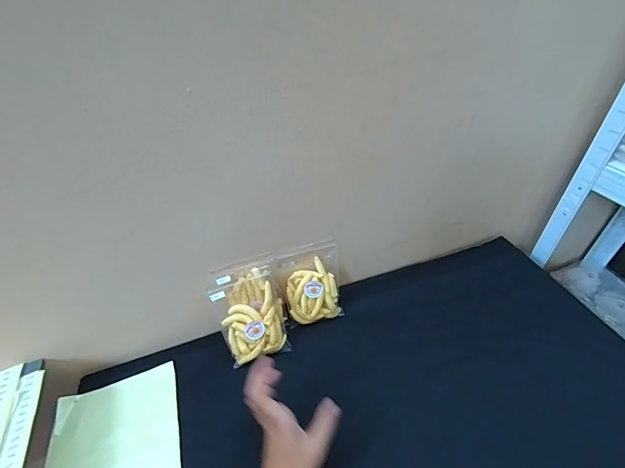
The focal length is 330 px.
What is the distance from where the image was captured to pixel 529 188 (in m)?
0.637

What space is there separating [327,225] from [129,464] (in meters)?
0.413

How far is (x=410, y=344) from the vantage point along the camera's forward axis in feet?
1.623

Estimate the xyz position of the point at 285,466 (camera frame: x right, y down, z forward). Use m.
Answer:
(-0.029, 0.245, 0.346)

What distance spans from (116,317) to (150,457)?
219 millimetres

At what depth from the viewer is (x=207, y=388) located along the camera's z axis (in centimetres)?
48.6

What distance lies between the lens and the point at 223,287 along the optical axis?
0.483 meters

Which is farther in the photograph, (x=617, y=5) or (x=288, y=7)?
(x=617, y=5)

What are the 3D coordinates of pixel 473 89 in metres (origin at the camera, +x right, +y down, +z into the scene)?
(0.217, -0.195, 0.442)

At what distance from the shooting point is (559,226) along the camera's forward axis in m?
0.637

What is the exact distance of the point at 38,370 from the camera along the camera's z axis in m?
0.447

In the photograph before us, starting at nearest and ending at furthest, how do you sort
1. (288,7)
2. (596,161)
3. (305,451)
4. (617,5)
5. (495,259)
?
(288,7), (305,451), (617,5), (596,161), (495,259)

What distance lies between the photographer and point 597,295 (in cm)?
79.7

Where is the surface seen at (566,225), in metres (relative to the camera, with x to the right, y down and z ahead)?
(0.483, -0.017, 0.625)

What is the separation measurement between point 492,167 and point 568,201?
181 millimetres

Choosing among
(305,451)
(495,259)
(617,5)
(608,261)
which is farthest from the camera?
(608,261)

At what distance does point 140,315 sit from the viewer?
553 mm

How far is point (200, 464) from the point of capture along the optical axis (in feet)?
1.371

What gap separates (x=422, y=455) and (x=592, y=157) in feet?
1.759

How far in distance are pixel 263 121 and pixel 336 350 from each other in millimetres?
350

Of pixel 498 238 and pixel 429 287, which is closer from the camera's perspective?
pixel 429 287

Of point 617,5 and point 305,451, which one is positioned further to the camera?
point 617,5

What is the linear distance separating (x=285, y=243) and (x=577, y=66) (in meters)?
0.511
